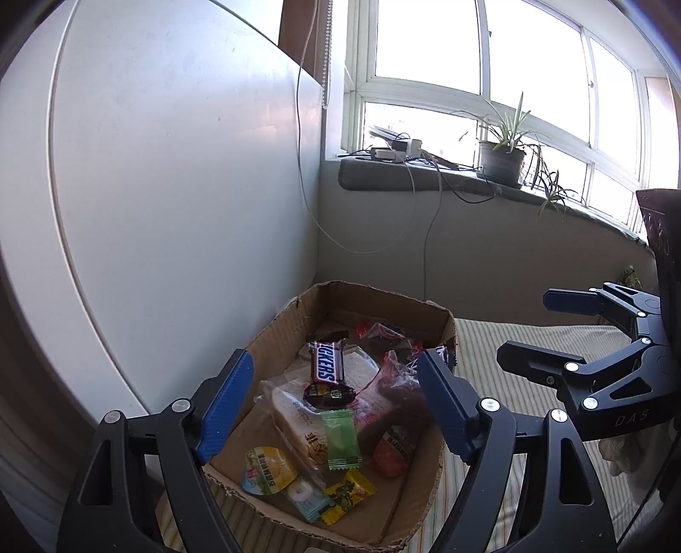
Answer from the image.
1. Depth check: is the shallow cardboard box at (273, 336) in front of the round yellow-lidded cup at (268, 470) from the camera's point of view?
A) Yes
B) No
B
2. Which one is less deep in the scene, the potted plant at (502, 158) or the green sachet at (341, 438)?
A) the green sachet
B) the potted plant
A
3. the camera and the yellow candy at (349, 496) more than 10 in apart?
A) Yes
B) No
B
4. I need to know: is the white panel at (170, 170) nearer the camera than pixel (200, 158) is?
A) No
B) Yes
B
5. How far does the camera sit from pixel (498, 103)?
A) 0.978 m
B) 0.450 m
A
